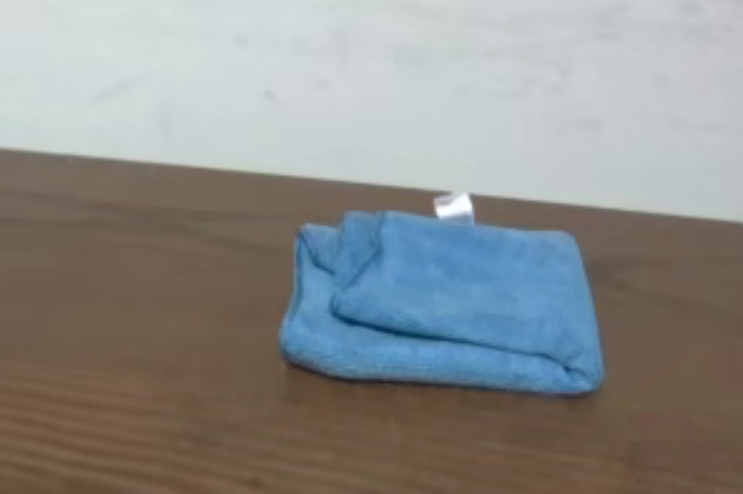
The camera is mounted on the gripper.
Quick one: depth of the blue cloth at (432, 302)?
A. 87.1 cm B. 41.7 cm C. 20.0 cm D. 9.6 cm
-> B
